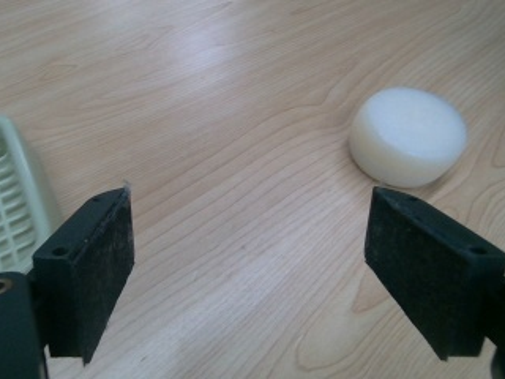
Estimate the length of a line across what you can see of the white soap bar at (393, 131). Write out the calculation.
Actual size: about 6.2 cm
Endpoints: (359, 114), (455, 162)
Size in the image = sqrt((455 - 359)^2 + (162 - 114)^2) = 107 px
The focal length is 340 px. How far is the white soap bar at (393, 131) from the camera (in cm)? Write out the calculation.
Distance = focal length * actual size / size in the image = 340 * 6.2 / 107 = 19.7 cm
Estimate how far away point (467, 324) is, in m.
0.069
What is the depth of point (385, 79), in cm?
28.5
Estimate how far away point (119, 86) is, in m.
0.280
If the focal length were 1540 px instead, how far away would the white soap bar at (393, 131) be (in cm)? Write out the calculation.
Distance = focal length * actual size / size in the image = 1540 * 6.2 / 107 = 89.2 cm
